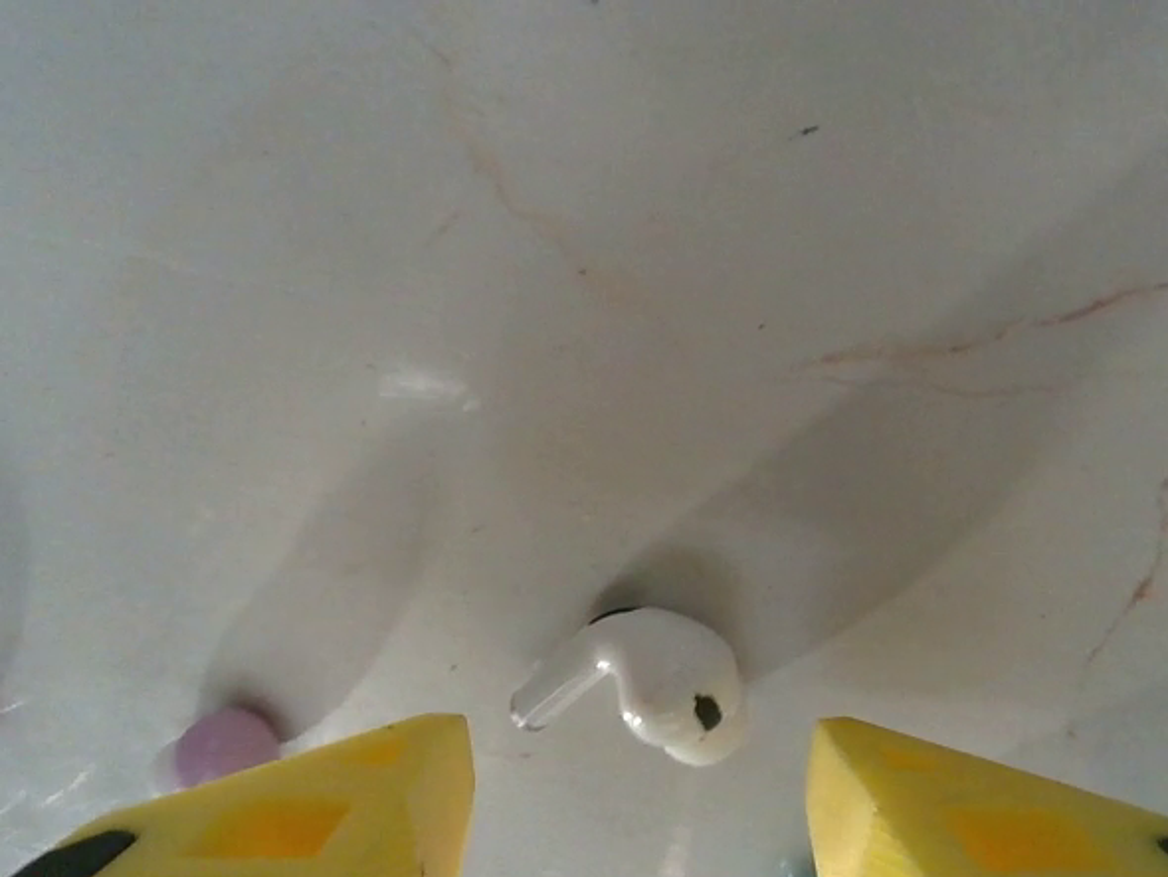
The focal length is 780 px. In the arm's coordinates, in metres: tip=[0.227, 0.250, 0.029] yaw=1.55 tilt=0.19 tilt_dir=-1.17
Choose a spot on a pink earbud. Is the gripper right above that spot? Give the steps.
Pink earbud: at (222, 745)
Where the gripper would land: (640, 754)
Offset right in the image ≈ -0.068 m
Offset up in the image ≈ -0.021 m
Image right, in the arm's axes = (cos(yaw), sin(yaw)) = (cos(1.55), sin(1.55)) = (0.021, 1.000)
Image up, in the arm's axes = (-sin(yaw), cos(yaw)) = (-1.000, 0.021)
Move = offset right × image right + offset up × image up = -0.068 × (0.021, 1.000) + (-0.021) × (-1.000, 0.021) = (0.020, -0.068) m
New position = tip + move = (0.227, 0.250) + (0.020, -0.068) = (0.247, 0.182) m
Length of the move = √(0.020² + (-0.068)²) = 0.071 m
Lined up (within 0.02 m)? 0.071 ≥ 0.02, so no
